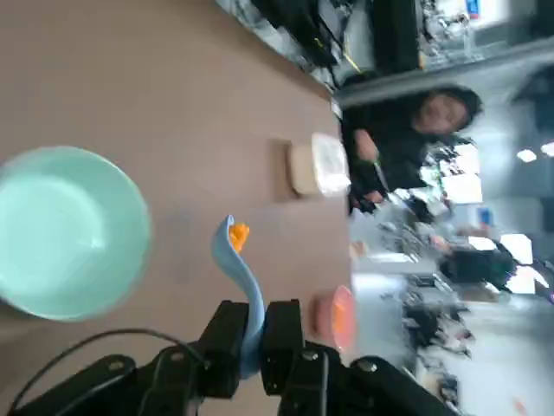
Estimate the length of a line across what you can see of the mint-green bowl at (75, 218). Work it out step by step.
Real size ~ 12.2 cm
Opposite edges: (75, 148), (75, 319)
Size in the image = 319 - 148 = 171 px
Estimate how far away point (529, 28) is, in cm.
482.5
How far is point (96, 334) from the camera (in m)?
0.29
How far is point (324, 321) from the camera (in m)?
0.69
